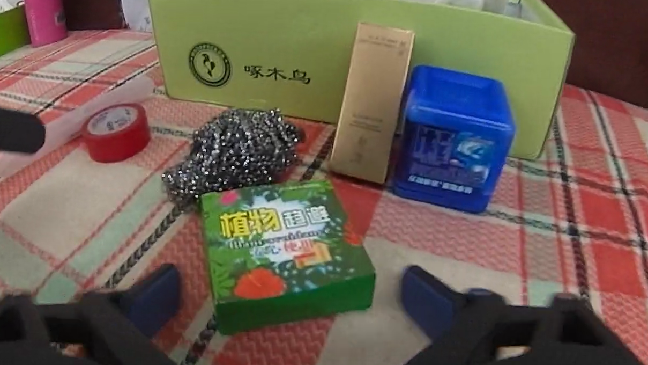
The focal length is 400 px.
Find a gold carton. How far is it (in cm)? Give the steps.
Location: (372, 101)
Edges: (354, 178), (388, 27)
Size in the image = √((388 - 354)² + (178 - 27)²) = 155 px
Physical size ≈ 8.2 cm
Distance = focal length × physical size / size in the image = 400 × 8.2 / 155 = 21.2 cm
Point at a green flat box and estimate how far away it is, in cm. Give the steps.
Location: (286, 252)
Edges: (207, 266), (355, 240)
Size in the image = √((355 - 207)² + (266 - 240)²) = 150 px
Physical size ≈ 5.8 cm
Distance = focal length × physical size / size in the image = 400 × 5.8 / 150 = 15.5 cm
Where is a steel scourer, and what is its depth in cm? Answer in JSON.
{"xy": [235, 152], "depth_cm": 18.9}
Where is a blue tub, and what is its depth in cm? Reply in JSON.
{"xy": [452, 144], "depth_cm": 17.6}
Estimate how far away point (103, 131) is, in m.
0.237
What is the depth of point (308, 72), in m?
0.247
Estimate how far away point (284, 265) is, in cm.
14.4
